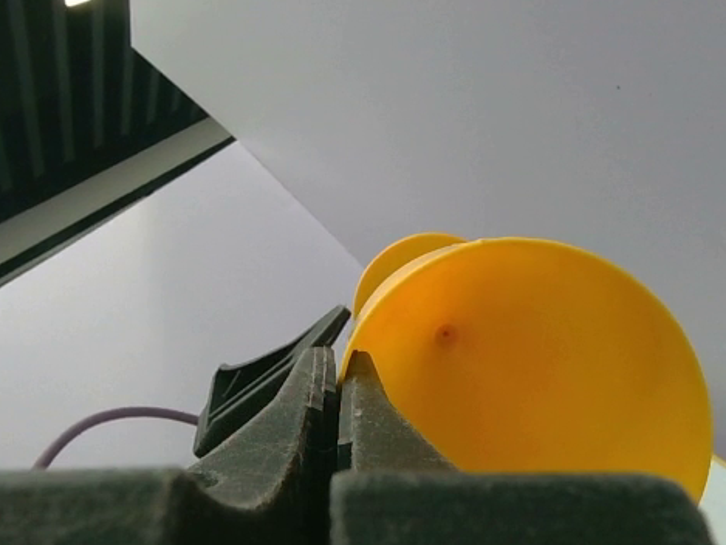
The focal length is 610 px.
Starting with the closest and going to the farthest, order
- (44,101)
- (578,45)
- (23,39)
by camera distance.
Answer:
(578,45)
(23,39)
(44,101)

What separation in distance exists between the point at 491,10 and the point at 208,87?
1.968ft

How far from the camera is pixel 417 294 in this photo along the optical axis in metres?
0.167

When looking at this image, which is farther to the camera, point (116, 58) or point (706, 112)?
point (116, 58)

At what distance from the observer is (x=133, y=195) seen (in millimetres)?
3056

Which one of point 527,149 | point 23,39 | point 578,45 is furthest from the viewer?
point 23,39

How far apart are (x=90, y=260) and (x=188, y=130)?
8.419 ft

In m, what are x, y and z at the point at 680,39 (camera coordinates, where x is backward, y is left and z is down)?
(-0.546, -0.286, -0.210)

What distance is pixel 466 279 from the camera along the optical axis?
16.9 cm

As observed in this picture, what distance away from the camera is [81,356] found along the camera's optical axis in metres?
0.866

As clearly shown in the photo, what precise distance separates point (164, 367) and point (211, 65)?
1.678ft

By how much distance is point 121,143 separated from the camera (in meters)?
3.063

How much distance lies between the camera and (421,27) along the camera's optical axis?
715mm

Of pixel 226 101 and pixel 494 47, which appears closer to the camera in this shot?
pixel 494 47

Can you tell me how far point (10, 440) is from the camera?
0.790 metres

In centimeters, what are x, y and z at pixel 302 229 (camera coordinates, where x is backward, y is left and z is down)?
(-108.2, 10.7, -7.5)

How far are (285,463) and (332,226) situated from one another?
1013 mm

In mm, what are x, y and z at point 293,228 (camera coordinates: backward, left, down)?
(-1077, 123, -78)

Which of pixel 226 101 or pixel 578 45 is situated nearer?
pixel 578 45

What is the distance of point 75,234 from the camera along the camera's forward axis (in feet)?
9.438

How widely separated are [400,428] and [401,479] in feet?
0.203

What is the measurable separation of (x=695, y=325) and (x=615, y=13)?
1.225 feet

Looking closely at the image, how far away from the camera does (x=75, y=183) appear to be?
2.986 metres
